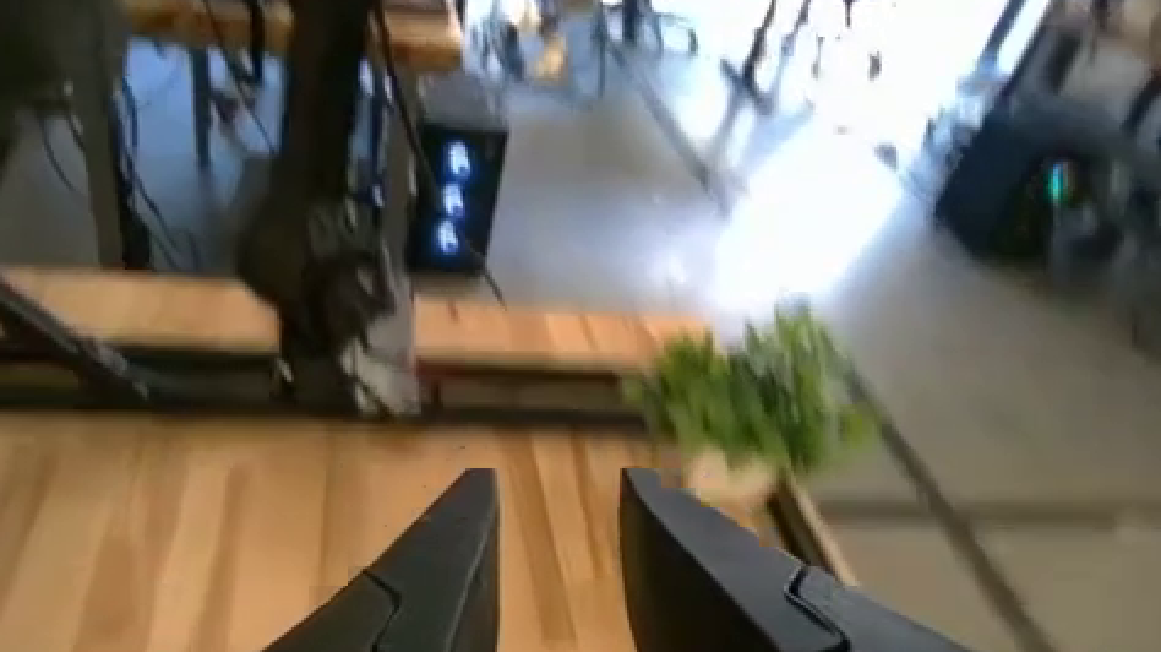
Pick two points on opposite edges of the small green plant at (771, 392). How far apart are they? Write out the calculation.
Actual span ~ 13.7 cm
Edges: (671, 438), (843, 360)
Span in the image = sqrt((843 - 671)**2 + (438 - 360)**2) = 189 px
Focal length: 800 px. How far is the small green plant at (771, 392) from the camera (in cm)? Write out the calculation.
Distance from the camera = focal length * actual span / span in the image = 800 * 13.7 / 189 = 58.0 cm
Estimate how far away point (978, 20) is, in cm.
419.3
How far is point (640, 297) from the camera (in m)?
2.524
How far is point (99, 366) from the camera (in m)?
0.572
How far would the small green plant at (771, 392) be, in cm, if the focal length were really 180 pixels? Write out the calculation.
Distance from the camera = focal length * actual span / span in the image = 180 * 13.7 / 189 = 13.0 cm
